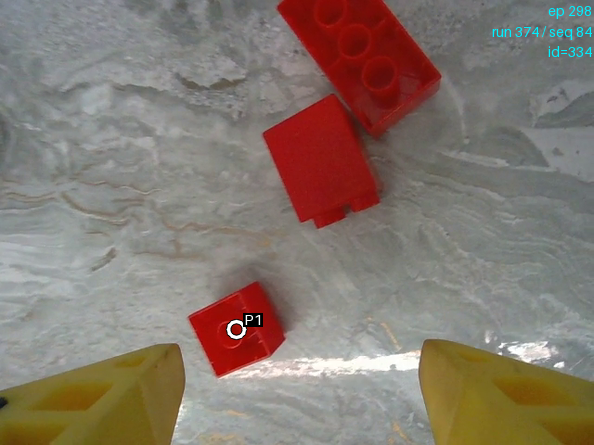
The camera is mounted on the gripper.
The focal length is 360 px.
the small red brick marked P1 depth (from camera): 16.3 cm
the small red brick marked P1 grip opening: 3.7 cm
